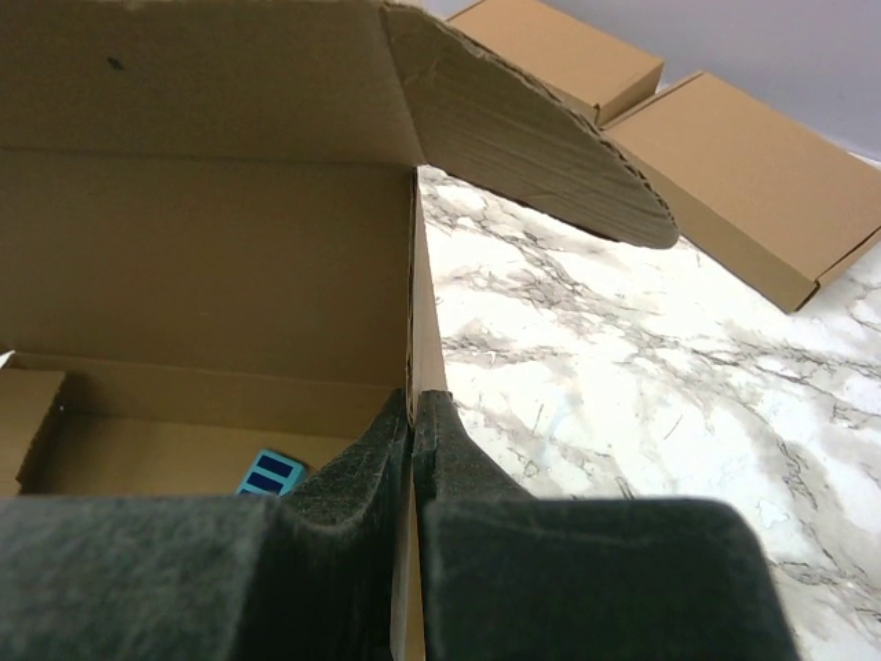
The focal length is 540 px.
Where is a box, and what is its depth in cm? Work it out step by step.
Location: (766, 196)
Endpoints: (645, 102), (855, 259)
Size in pixels = √((855 - 645)² + (259 - 102)²) = 262 px
Actual size ≈ 20.1 cm
Depth = focal length × actual size / size in pixels = 540 × 20.1 / 262 = 41.4 cm
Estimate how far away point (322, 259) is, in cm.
17.6
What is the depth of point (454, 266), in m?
0.407
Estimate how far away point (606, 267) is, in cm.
40.2
